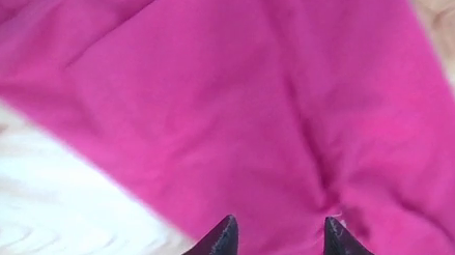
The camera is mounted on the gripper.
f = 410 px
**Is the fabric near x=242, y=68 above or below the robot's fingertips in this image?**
Above

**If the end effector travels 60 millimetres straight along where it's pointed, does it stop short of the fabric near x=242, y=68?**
Yes

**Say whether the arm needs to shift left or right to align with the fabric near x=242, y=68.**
left

